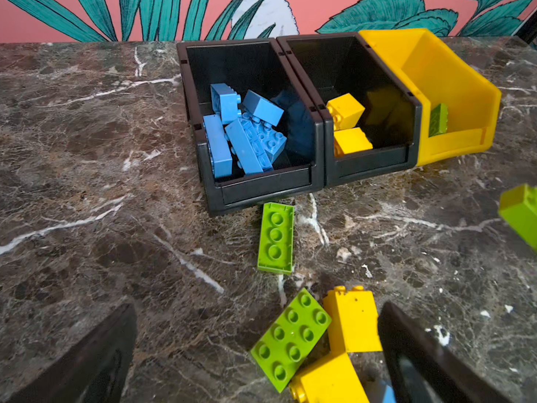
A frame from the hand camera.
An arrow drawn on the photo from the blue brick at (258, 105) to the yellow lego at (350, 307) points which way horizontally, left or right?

right

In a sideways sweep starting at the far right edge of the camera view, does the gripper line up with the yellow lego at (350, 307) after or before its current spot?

before

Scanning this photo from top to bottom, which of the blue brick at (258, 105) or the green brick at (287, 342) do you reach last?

the green brick

